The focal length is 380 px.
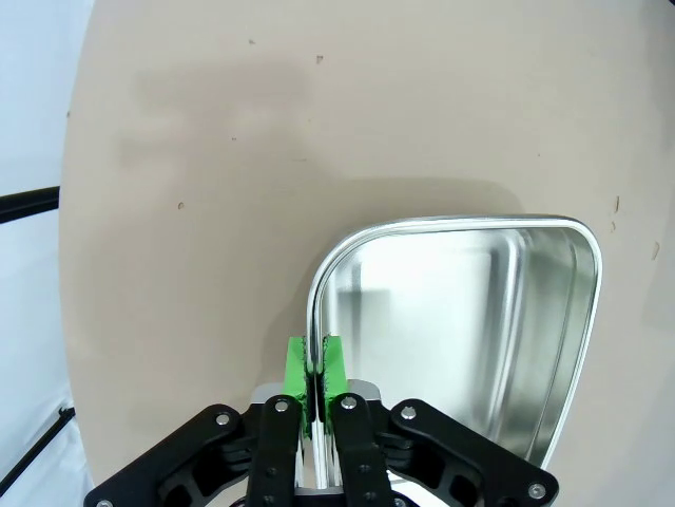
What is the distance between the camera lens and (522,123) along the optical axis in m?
0.171

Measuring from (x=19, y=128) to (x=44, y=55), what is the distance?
0.712ft

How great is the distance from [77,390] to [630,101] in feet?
1.294

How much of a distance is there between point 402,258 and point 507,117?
0.090 m

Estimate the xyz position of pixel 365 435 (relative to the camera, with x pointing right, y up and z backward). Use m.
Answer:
(0.007, -0.045, -0.091)

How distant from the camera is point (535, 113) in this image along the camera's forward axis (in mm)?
170

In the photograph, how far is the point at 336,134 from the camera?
6.68 inches

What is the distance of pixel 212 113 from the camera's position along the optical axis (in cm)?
16.4

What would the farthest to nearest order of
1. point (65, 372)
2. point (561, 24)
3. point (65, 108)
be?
point (65, 372) > point (65, 108) > point (561, 24)

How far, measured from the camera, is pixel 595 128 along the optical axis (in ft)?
0.566

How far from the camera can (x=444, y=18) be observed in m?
0.156

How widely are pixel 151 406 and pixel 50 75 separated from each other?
97.0 cm

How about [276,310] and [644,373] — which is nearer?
[276,310]

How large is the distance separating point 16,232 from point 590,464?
3.553 feet

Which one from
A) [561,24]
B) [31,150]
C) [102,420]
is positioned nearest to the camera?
[561,24]

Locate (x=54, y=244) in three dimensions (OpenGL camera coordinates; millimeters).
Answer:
(-733, 37, -802)

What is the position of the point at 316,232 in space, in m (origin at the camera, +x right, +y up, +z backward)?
(-0.009, 0.012, -0.181)

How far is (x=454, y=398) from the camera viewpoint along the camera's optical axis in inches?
8.03

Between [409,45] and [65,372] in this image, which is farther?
[65,372]

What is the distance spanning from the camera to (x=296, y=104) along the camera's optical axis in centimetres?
16.5

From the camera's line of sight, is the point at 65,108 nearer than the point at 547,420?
No

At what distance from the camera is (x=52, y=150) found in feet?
2.460

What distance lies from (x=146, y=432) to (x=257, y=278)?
13.6cm
